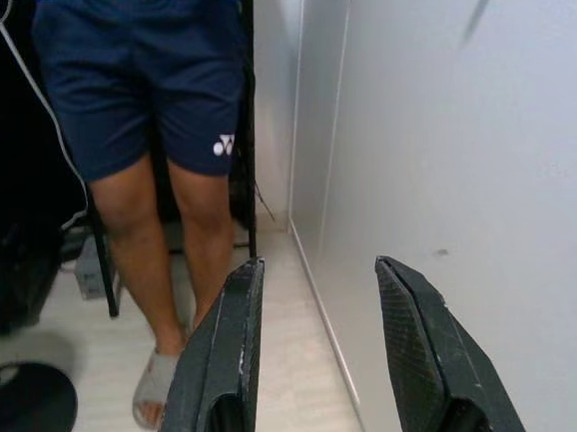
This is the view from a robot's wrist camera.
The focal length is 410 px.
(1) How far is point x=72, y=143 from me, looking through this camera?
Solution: It's 64.4 centimeters away.
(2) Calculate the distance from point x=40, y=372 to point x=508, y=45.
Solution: It comes to 103.0 centimeters.
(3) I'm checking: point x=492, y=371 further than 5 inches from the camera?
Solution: No.
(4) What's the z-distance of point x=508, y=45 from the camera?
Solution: Roughly 35.5 centimeters.
